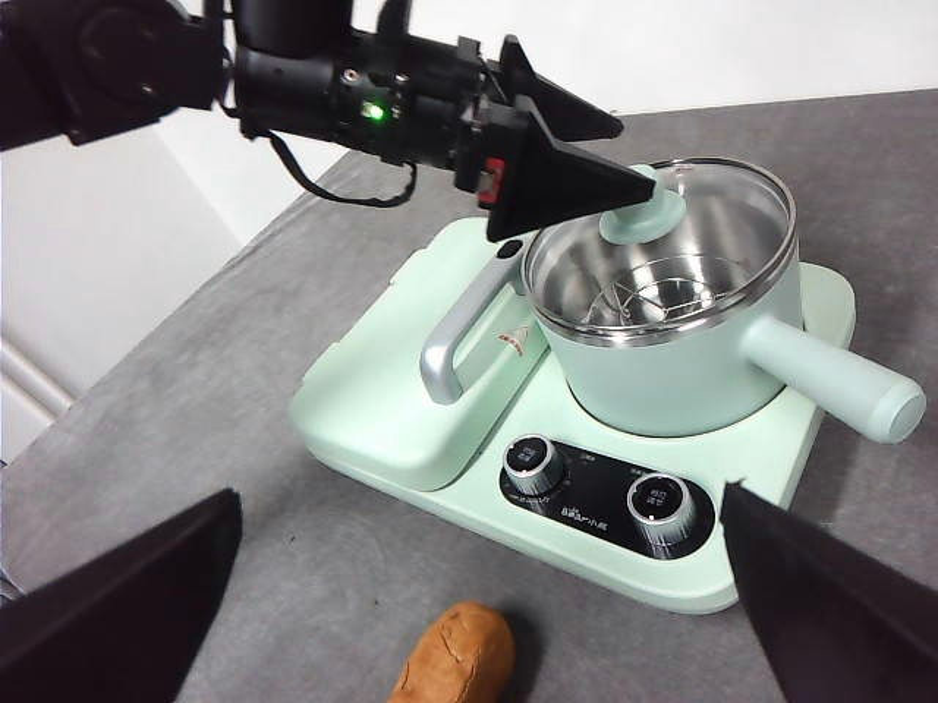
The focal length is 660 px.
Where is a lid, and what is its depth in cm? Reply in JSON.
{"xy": [601, 292], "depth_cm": 44.1}
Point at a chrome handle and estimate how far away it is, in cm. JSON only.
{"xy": [437, 355], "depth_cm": 43.4}
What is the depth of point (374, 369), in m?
0.506
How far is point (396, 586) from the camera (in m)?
0.466
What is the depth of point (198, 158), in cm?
142.6
